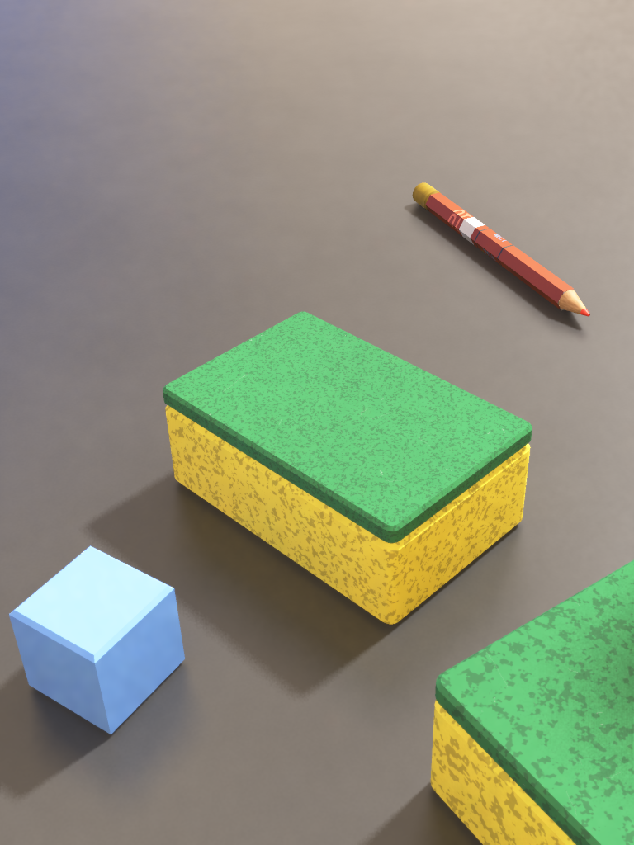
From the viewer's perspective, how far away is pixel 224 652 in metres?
0.29

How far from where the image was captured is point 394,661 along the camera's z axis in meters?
0.29

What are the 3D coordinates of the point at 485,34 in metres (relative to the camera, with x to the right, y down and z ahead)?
(0.105, -0.241, 0.683)

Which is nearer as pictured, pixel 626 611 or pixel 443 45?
pixel 626 611

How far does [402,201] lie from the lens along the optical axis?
1.640 ft

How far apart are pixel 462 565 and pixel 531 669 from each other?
0.07 metres

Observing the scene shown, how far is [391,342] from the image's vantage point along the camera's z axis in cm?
40.6

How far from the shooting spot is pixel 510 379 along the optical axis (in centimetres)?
38.6

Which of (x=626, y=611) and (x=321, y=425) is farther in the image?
(x=321, y=425)

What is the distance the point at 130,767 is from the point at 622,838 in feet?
0.38

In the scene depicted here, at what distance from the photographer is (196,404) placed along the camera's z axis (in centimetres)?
31.7

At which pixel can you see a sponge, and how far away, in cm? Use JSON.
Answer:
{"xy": [349, 460], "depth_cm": 29.4}

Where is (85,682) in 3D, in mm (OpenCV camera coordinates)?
(-55, 61, 261)

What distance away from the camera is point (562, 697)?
228 mm

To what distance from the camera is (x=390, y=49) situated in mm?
666

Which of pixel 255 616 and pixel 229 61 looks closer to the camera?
pixel 255 616

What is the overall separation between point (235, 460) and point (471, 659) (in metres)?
0.10

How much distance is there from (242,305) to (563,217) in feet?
0.50
